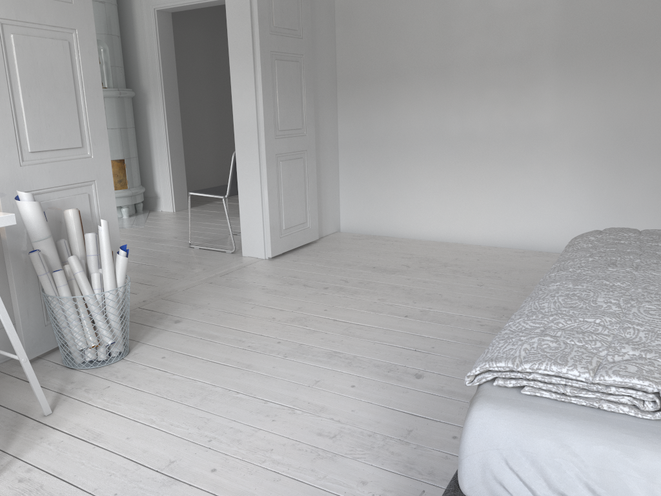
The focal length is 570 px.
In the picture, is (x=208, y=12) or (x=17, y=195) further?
(x=208, y=12)

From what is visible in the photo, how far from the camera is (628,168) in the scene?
3.93m

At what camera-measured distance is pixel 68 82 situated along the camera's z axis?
2.69m

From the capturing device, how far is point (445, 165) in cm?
459

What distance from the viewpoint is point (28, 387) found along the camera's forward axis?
2.38 m

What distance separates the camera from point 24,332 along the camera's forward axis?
2552mm

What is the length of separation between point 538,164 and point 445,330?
197 cm

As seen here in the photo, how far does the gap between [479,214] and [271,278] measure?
1791 mm

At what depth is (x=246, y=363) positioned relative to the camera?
8.33 feet

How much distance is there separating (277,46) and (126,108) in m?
2.61

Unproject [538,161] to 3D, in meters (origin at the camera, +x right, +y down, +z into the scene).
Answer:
(1.54, -0.62, 4.23)

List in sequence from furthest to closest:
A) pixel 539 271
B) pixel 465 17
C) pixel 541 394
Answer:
1. pixel 465 17
2. pixel 539 271
3. pixel 541 394

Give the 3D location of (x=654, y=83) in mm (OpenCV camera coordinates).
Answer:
(2124, -1063, 3749)

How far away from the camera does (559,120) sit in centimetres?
409

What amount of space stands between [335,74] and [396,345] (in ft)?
9.73

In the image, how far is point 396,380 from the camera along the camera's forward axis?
235 centimetres

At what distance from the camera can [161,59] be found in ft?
20.0

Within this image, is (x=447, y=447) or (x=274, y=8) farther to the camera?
(x=274, y=8)

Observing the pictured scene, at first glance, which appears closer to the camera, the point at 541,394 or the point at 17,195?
the point at 541,394

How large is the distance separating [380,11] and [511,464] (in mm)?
4201

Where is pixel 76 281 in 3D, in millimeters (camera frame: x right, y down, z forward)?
(-1148, 159, 2586)

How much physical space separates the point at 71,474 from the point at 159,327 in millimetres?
1248

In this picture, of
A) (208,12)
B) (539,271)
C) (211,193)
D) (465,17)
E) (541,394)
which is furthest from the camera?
(208,12)
